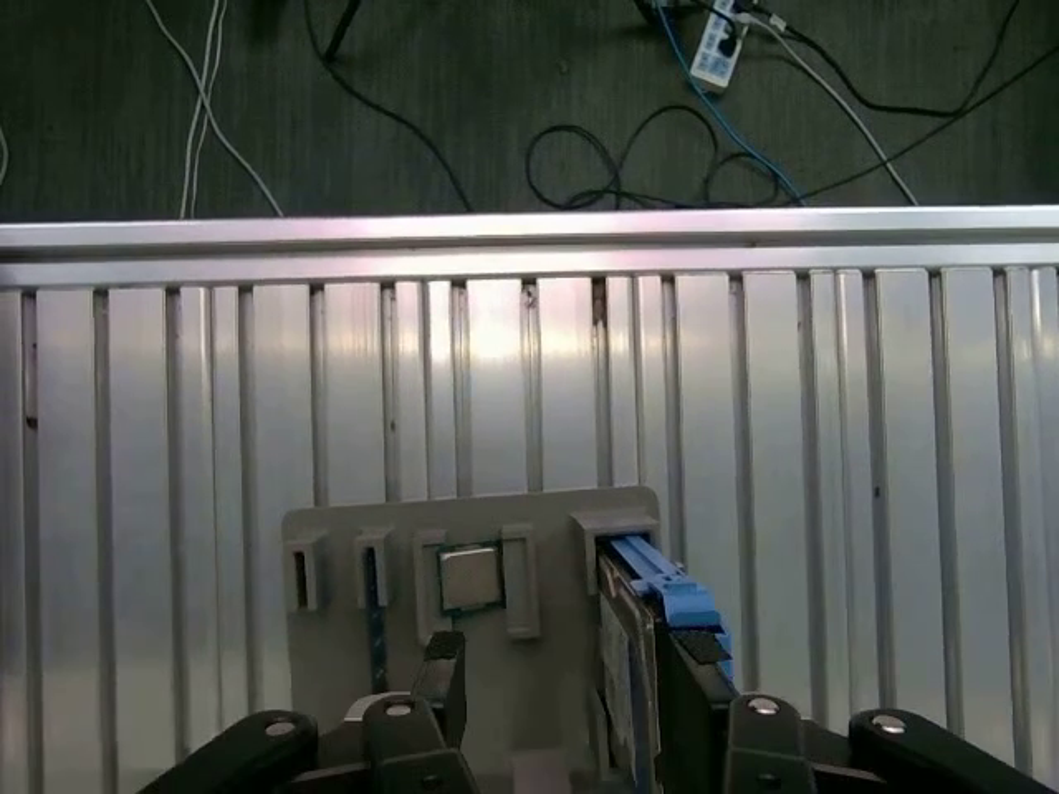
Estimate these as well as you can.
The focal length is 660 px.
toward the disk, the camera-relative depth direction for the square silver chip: closer
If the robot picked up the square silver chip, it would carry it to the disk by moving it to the right in the frame.
